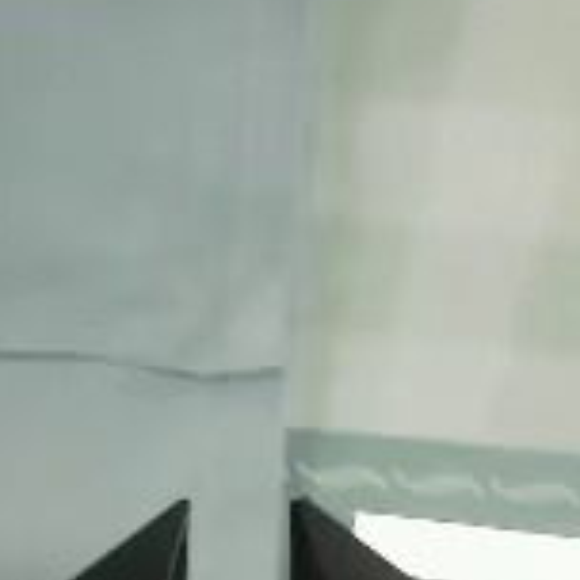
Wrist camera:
### Straight-line distance, the point at [17, 85] to the point at [101, 440]?
A) 13 cm B) 8 cm
A

### Measure the straight-line distance from the point at [150, 486] to the point at [257, 547]. Round it.
5 cm

### What's the distance from my viewpoint to the point at [322, 402]?
A) 31 cm B) 52 cm C) 19 cm
A

### Which is nearer in depth, the point at [89, 154] or the point at [101, 440]?
A) the point at [89, 154] B) the point at [101, 440]
A

### Please determine whether the point at [17, 85] is closer to the camera than the point at [444, 536].
A) No B) Yes
B

### Checking: how far is the point at [150, 486] from my camera right now?
A) 57 cm B) 33 cm C) 98 cm D) 19 cm
B

